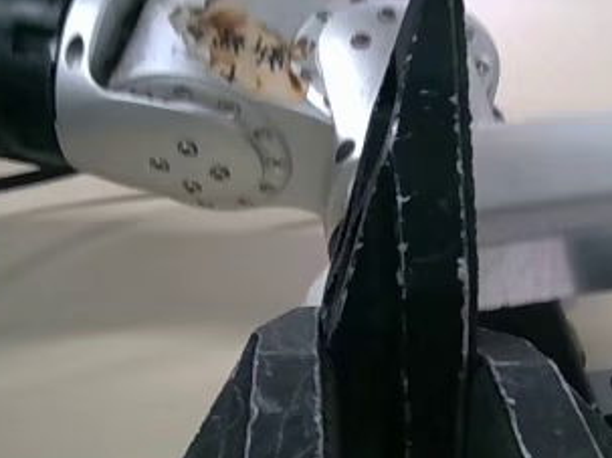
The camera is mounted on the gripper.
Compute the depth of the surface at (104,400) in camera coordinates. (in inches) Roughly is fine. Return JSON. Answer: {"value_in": 9}
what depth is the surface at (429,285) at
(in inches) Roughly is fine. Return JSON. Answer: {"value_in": 3}
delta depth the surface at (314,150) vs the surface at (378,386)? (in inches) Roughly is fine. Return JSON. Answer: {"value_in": 5}
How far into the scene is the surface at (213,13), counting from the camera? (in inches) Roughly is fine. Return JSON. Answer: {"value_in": 8}
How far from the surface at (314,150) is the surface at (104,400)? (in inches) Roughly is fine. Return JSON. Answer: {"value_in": 4}
